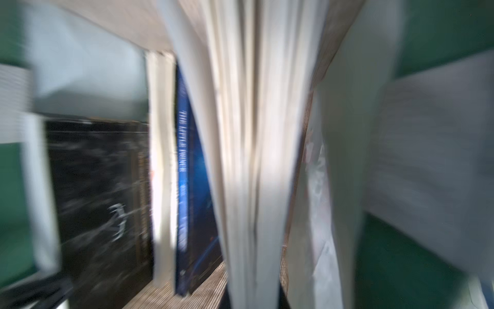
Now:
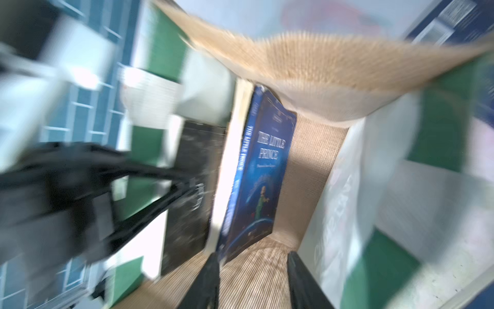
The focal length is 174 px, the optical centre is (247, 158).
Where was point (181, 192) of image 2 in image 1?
moved
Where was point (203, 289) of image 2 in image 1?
on the gripper
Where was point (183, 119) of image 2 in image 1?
moved
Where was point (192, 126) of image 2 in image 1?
moved
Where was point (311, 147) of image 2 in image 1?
hidden
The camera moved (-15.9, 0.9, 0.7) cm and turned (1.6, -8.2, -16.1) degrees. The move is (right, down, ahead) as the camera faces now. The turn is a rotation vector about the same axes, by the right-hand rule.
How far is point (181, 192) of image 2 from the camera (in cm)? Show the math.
In image 1: it moved, so can't triangulate
Estimated depth: about 15.7 cm
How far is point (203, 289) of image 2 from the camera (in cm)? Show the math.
In image 1: it moves with the camera, so can't triangulate
Estimated depth: about 6.8 cm
